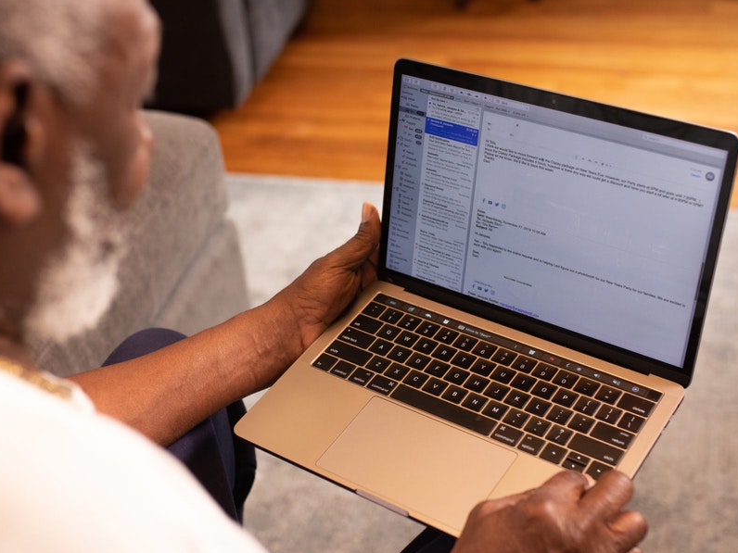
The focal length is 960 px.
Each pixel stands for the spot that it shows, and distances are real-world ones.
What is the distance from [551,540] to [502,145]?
42 centimetres

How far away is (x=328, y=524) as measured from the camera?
1.55m

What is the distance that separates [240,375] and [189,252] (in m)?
0.57

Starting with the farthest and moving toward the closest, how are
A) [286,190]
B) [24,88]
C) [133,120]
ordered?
[286,190], [133,120], [24,88]

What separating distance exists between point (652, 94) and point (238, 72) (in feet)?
3.75

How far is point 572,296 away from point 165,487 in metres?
0.59

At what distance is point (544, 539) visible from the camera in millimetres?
811

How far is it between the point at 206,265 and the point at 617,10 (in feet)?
6.68

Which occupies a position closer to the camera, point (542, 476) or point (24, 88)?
point (24, 88)

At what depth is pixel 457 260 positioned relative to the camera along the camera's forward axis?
1.10 meters

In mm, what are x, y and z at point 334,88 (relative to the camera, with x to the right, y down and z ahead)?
(-103, -558, 2883)

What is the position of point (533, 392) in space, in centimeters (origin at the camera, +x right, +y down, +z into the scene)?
(17, 12, 101)

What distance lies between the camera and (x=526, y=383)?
102cm

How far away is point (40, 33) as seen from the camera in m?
0.52

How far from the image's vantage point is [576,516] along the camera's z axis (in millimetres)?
823

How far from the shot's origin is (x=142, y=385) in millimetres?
1053

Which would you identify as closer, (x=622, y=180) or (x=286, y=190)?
(x=622, y=180)

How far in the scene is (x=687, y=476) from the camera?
1.59 m

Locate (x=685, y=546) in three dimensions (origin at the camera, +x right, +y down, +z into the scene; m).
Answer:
(0.49, 0.42, 1.48)

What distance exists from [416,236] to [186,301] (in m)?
0.60

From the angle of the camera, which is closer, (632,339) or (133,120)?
(133,120)

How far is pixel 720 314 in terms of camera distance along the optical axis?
1.92 metres

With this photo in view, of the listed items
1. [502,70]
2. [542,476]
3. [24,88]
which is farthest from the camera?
[502,70]
